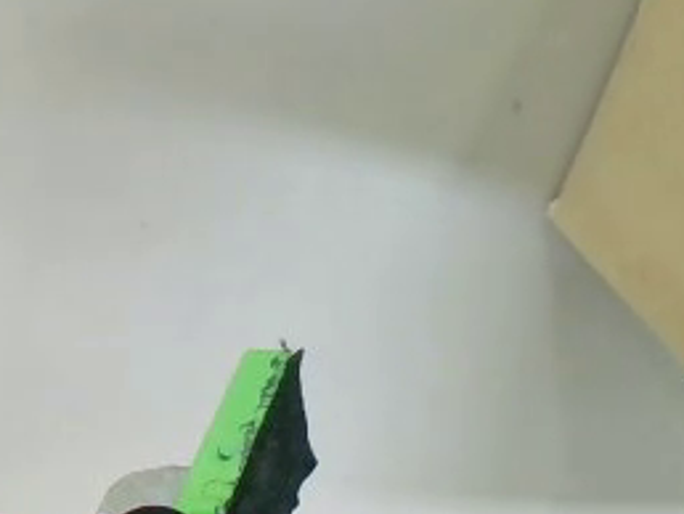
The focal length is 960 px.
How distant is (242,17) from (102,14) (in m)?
0.04

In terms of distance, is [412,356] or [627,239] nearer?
[627,239]

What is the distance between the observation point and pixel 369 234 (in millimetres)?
298

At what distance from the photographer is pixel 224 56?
0.26 meters

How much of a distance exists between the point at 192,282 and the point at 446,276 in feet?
0.27

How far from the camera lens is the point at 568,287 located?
322 millimetres

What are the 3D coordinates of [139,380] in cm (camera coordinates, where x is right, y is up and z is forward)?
(-6.6, -4.0, 30.6)

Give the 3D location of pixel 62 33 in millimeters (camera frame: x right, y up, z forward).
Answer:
(-78, 59, 253)

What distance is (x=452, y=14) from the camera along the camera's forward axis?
27.1 cm

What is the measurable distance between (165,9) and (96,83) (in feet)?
0.09

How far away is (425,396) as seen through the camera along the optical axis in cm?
33.0

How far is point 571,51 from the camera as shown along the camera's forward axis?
11.13 inches

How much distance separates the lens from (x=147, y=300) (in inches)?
11.57

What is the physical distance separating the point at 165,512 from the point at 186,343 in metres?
0.20

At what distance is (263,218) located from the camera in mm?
289

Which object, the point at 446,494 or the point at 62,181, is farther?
the point at 446,494

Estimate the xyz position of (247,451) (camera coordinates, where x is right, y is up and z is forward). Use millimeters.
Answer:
(-12, -24, 117)

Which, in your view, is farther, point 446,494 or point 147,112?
point 446,494

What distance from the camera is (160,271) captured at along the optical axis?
29.0cm

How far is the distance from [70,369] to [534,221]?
157 mm

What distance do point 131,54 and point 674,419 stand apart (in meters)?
0.25
